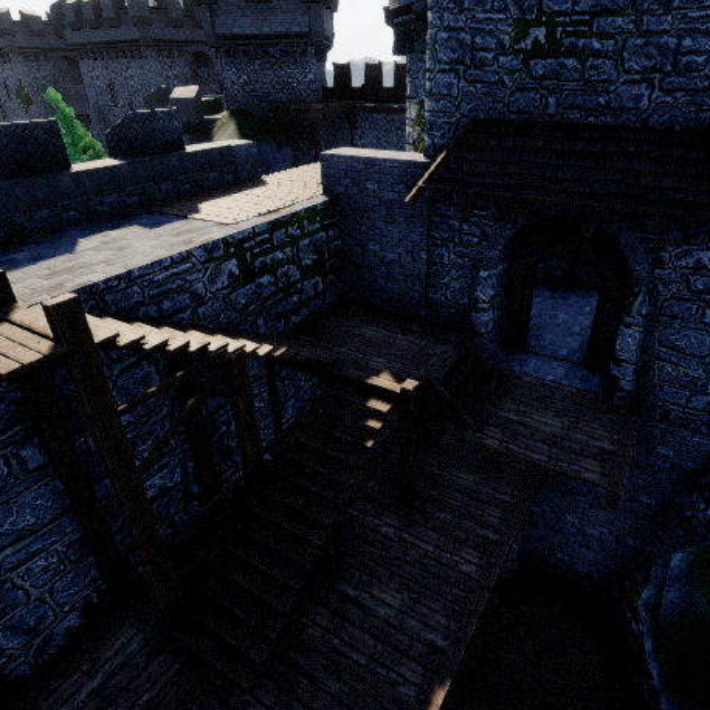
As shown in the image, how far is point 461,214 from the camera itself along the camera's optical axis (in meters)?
9.96

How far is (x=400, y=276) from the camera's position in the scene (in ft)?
41.1

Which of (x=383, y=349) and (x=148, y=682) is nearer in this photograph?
(x=148, y=682)

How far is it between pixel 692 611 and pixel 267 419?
926cm

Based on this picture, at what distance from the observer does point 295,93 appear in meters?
26.9

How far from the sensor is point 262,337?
10.7m

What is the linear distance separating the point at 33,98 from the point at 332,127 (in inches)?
1593

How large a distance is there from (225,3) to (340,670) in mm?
28607

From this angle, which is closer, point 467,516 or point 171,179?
point 467,516

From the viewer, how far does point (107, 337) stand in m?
6.31

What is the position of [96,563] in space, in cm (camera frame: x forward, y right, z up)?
(929, -464, -376)

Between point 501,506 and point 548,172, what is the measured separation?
7.25 meters

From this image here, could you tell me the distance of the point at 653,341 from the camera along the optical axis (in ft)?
32.5

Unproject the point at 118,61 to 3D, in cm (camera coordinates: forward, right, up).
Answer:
(4165, -1942, 2429)

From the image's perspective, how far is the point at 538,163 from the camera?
925 cm

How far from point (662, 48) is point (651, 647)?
9921 millimetres

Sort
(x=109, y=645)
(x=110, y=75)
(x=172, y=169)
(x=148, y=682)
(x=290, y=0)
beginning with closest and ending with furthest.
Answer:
(x=148, y=682), (x=109, y=645), (x=172, y=169), (x=290, y=0), (x=110, y=75)

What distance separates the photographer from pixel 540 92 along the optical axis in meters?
9.07

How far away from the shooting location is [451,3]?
9253 millimetres

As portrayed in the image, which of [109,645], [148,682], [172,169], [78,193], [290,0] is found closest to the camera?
[148,682]

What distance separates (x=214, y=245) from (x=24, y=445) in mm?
4556

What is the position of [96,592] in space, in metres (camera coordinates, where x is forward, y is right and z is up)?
(9.46, -4.72, -4.37)

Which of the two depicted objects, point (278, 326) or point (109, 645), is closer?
point (109, 645)
